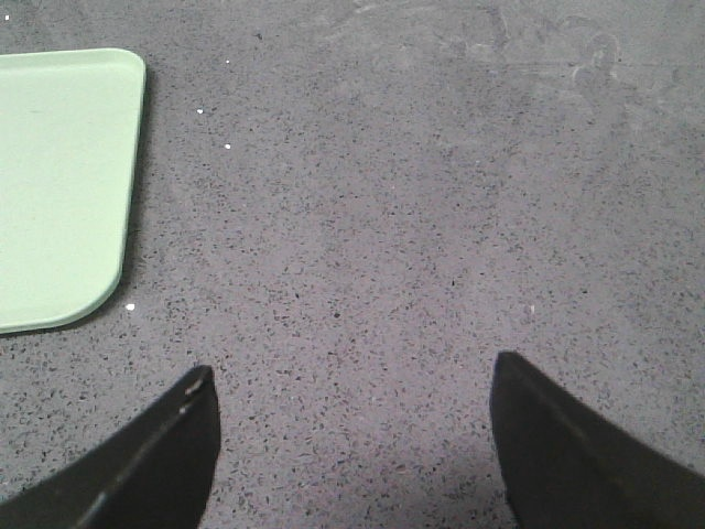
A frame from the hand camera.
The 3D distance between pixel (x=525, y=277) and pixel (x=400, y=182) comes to 109 millimeters.
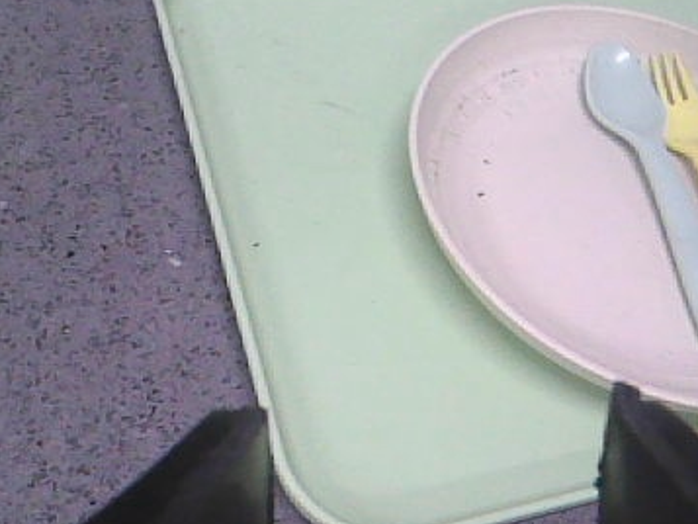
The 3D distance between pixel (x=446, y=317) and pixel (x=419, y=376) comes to 26 millimeters.
